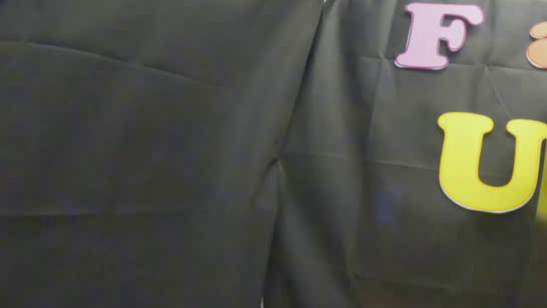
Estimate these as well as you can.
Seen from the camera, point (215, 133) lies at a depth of 92 centimeters.
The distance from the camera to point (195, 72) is 86 centimeters.
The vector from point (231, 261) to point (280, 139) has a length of 47 centimeters.
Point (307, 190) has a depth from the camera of 106 centimeters.
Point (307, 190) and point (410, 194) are 34 centimeters apart.
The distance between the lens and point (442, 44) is 96 centimeters.
